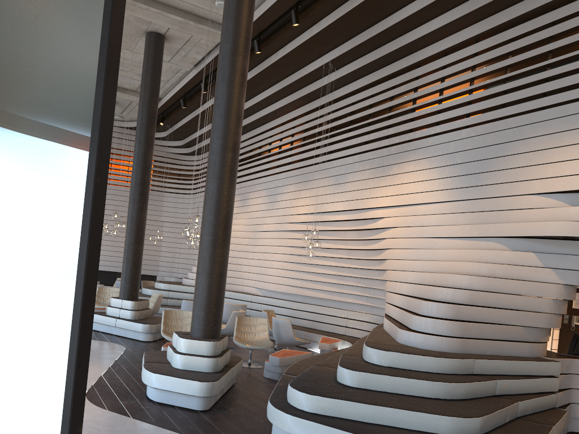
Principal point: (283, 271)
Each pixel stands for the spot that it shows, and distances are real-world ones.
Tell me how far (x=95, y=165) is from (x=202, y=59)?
11607 millimetres

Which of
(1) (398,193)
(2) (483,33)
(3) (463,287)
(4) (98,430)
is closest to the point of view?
(4) (98,430)

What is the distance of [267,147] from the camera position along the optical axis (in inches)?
512

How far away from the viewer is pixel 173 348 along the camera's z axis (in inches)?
239

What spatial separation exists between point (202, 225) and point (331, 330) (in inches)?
212

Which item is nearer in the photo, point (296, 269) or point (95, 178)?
point (95, 178)

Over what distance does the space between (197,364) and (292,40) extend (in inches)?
262

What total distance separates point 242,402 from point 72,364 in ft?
16.0

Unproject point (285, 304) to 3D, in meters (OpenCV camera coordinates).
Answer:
(0.04, 0.78, 11.58)

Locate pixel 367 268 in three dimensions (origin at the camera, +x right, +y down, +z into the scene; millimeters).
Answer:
(1617, -53, 9583)

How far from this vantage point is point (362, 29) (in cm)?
835

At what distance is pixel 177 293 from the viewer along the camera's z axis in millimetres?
13146

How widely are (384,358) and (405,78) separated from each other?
17.9 feet

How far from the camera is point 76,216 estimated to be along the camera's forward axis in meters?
1.34

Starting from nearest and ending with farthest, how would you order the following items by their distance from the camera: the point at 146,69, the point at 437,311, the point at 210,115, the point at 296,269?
1. the point at 437,311
2. the point at 146,69
3. the point at 296,269
4. the point at 210,115

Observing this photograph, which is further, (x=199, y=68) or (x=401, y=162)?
(x=199, y=68)

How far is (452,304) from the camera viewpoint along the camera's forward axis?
233 inches

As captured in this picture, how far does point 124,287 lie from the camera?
9819 mm

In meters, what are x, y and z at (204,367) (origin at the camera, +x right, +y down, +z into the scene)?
(-0.91, 1.11, 5.75)

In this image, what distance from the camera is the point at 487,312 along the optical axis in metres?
5.78

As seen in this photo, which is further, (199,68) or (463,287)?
(199,68)

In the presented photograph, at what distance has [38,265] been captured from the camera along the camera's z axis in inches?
53.7

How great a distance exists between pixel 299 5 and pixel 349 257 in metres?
4.60
